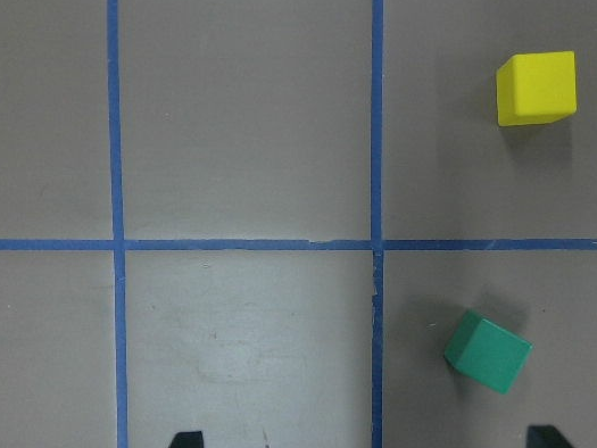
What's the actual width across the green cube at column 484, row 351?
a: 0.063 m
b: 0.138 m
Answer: a
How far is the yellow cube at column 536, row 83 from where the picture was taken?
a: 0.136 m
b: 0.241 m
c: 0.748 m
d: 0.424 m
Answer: d
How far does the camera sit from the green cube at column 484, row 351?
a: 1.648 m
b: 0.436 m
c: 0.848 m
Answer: b
